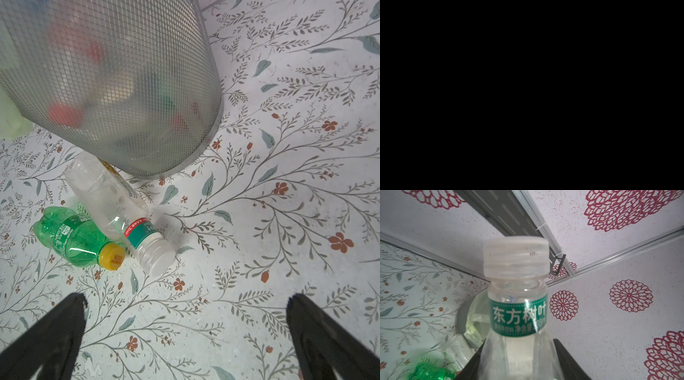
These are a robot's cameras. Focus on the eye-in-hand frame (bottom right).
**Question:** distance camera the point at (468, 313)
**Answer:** roughly 31.3 cm

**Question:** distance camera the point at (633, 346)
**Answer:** roughly 52.6 cm

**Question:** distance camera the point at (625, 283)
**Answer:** roughly 60.2 cm

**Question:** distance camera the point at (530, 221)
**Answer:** roughly 35.7 cm

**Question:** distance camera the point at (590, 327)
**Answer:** roughly 65.4 cm

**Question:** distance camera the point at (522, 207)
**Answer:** roughly 31.8 cm

